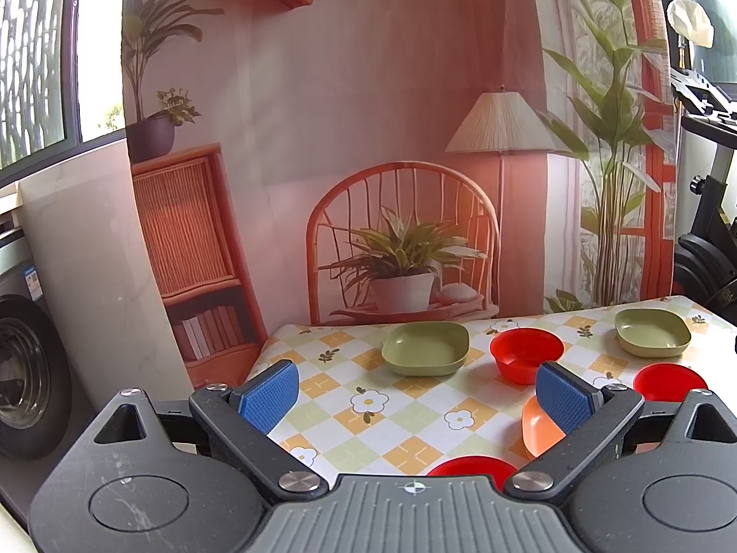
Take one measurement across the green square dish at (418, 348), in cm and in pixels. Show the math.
Real size ≈ 15.3 cm
Opposite edges: (382, 348), (469, 348)
Size in the image = 469 − 382 = 87 px
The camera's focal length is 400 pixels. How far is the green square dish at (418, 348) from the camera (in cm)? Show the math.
Distance from the camera = focal length × real size / size in the image = 400 × 15.3 / 87 = 70.3 cm
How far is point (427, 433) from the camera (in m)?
0.518
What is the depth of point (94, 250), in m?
0.983
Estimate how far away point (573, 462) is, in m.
0.064
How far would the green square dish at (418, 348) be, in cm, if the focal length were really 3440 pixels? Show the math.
Distance from the camera = focal length × real size / size in the image = 3440 × 15.3 / 87 = 605.0 cm
